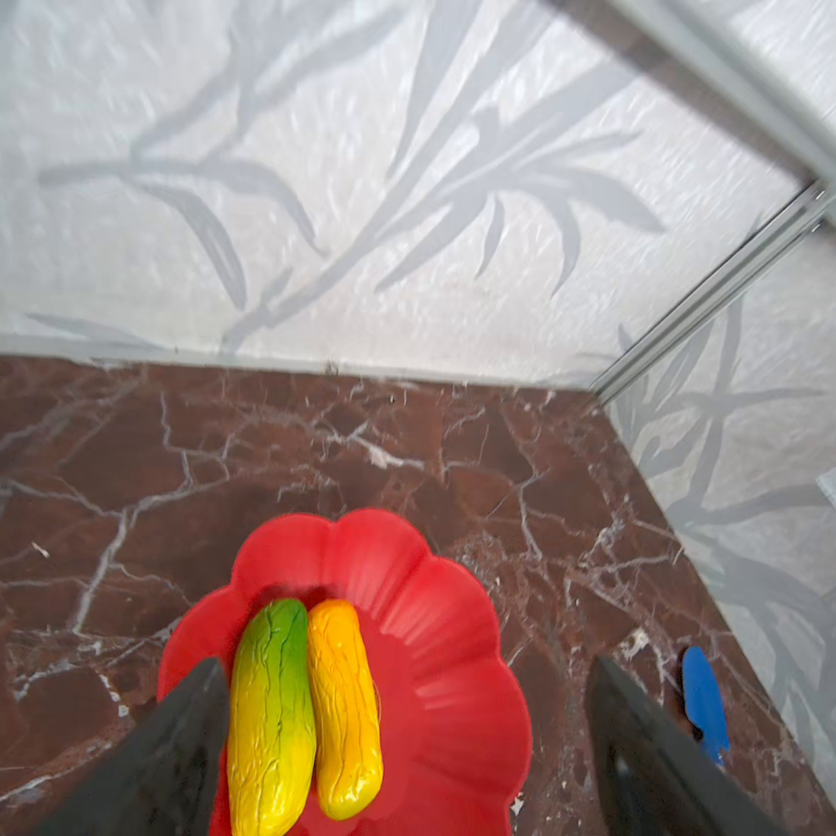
To line up on the fruit bowl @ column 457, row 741, the camera view shows the gripper should go down.
The sideways correction needed to align the end effector with the fruit bowl is 4 cm right.
In the gripper's forward direction, the gap from the tips to the fruit bowl measures 15 cm.
